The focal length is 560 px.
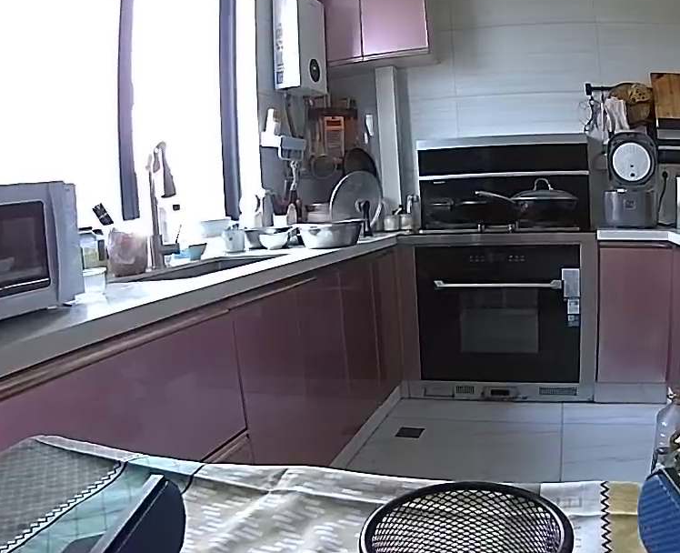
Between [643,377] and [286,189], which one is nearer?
[643,377]

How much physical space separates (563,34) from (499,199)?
106.6 centimetres

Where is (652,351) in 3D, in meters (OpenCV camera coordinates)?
(1.389, 0.319, 2.202)

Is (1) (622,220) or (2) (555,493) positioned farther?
(1) (622,220)

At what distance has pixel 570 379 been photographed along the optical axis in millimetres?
2367

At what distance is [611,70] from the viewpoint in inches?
101.73

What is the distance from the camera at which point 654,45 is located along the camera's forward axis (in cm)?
247.3

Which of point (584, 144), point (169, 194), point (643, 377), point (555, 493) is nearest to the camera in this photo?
point (555, 493)

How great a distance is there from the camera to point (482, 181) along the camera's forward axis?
8.973 ft

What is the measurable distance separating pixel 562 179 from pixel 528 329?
0.804 metres

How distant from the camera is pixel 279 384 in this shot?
1547 millimetres

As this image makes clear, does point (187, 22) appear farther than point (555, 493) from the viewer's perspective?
Yes

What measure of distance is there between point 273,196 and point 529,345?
4.485 feet

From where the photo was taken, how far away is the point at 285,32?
102.07 inches

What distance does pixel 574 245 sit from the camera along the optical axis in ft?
7.439

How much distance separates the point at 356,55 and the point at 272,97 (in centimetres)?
54.5

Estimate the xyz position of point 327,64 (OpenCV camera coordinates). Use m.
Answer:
(-0.088, -1.155, 2.892)

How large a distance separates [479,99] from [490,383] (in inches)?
59.57

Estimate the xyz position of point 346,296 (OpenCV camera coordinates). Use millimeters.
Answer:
(25, 73, 2098)

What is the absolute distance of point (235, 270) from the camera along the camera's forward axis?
57.75 inches

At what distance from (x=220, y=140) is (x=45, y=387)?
6.449 feet

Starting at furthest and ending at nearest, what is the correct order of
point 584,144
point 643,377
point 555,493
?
point 584,144 > point 643,377 > point 555,493

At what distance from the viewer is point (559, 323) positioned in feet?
7.711
